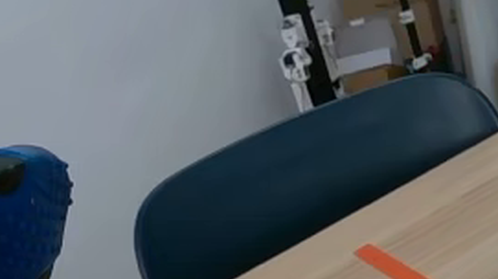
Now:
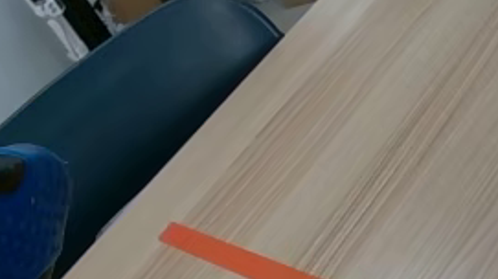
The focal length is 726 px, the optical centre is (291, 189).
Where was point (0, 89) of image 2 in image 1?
[235, 128]
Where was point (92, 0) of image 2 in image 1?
[333, 78]
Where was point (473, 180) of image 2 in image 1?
out of view
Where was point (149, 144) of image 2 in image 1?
[364, 184]
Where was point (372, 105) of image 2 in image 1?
out of view
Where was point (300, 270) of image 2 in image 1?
out of view
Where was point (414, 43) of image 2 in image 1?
out of view
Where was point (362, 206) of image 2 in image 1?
out of view
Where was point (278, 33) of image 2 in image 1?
out of view
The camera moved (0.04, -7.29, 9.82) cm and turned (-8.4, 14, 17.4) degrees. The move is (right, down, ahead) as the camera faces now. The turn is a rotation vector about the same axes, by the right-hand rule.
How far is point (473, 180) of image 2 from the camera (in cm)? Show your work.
Same point in image 1: out of view, so can't triangulate
Estimated depth ≈ 47.3 cm
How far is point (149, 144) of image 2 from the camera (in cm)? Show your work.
Same point in image 1: (364, 184)
Lens distortion: small
With the camera's turn undone = (364, 184) rotated by (8.4, -14, -17.4) degrees = (166, 83)
Shift in y = 83 − 144 = -61 px
Pixels from centre = 83 − 189 = -106 px
Depth = (focal length × move down − pixels from centre × move ahead) / shift = (726 × (-7.29) − (-106) × 9.82) / (-61) = (-5292.54 − (-1040.92)) / (-61) = -4251.62 / (-61) = 69.7 cm
